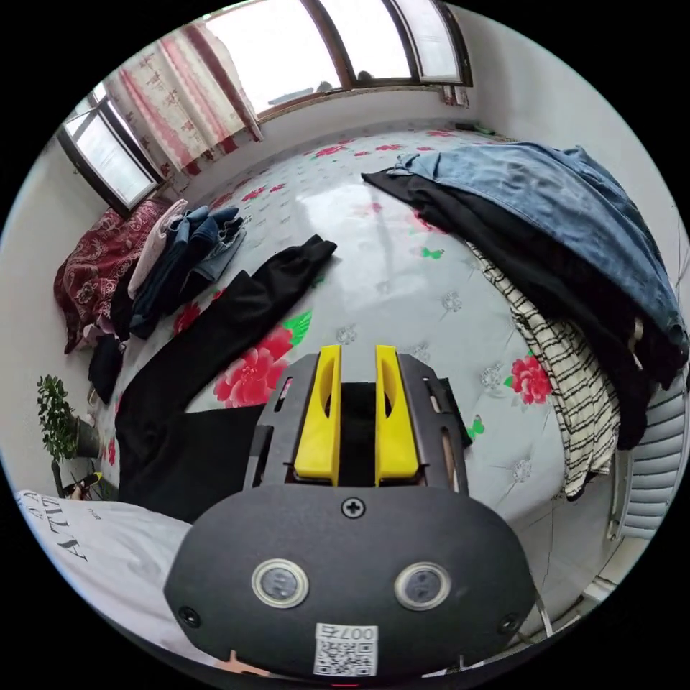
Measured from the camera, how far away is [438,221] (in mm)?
372

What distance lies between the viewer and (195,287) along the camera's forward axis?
499 mm

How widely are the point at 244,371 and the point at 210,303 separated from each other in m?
0.280

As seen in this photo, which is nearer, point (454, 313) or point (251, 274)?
point (454, 313)

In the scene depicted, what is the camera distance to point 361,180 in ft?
1.819

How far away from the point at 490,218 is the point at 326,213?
42.1 cm

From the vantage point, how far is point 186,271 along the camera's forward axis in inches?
17.19

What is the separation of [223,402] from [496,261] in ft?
1.877

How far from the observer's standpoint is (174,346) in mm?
426

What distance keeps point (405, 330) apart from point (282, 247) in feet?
1.296

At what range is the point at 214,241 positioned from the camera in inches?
16.12

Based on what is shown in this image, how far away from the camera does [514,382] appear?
0.235 meters

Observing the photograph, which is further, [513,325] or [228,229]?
[228,229]

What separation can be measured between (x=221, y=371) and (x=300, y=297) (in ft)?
0.732

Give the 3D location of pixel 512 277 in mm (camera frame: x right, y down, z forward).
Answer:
(283, -126, 262)

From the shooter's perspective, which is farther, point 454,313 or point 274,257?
point 274,257

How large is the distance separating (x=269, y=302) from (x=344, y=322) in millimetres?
161

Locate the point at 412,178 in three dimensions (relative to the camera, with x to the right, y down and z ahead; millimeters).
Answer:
(190, -501, 440)

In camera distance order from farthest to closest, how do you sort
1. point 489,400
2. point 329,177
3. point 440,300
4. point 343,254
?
point 329,177, point 343,254, point 440,300, point 489,400

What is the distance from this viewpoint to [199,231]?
0.365 metres

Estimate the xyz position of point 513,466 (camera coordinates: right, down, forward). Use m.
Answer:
(0.226, 0.156, 0.191)

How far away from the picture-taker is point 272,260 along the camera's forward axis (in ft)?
1.438

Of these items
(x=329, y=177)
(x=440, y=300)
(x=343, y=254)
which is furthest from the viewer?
(x=329, y=177)
